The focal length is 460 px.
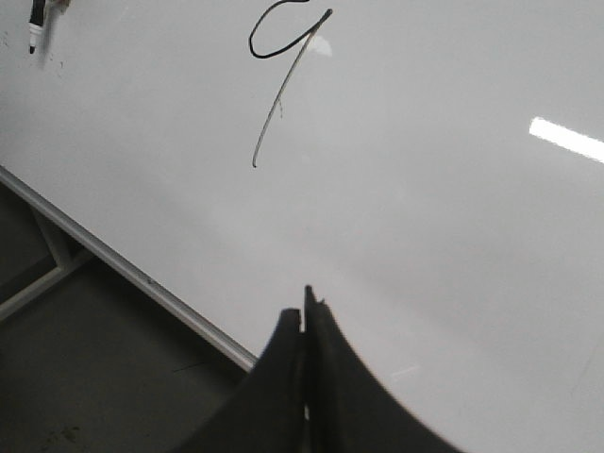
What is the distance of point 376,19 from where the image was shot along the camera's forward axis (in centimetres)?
35.1

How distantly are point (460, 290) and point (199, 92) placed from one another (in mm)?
287

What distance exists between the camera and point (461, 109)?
12.88 inches

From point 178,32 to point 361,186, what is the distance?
232mm

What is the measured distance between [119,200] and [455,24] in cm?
36.7

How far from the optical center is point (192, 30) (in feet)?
1.420

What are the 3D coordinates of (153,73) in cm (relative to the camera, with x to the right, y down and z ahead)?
(-14.3, -14.0, 46.0)

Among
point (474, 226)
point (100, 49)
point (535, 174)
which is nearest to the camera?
point (535, 174)

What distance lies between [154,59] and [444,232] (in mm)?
320

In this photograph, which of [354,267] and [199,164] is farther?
[199,164]

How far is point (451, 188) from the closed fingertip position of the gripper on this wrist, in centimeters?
24.9

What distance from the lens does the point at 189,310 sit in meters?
0.476

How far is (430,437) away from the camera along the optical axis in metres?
0.063

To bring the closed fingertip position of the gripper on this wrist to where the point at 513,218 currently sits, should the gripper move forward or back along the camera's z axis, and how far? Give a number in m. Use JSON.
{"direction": "forward", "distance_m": 0.201}

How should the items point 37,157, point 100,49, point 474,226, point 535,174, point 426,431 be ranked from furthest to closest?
point 37,157 → point 100,49 → point 474,226 → point 535,174 → point 426,431

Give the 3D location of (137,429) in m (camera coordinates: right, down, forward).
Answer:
(-0.354, 0.468, 1.026)

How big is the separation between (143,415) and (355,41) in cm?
97.5

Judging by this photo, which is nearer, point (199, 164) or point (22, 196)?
point (199, 164)

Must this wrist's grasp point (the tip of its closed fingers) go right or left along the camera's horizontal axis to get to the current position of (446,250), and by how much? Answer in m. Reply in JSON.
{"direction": "right", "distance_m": 0.105}

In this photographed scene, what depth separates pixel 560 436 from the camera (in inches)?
12.54

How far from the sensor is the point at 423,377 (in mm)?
361

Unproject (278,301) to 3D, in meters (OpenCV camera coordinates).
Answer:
(-0.018, 0.077, 0.416)

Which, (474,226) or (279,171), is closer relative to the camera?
(474,226)

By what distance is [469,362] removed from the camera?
13.45 inches

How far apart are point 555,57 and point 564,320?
0.170 m

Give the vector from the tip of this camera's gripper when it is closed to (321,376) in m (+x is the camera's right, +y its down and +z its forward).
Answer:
(0.001, -0.004, -0.034)

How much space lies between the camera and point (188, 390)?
42.30 inches
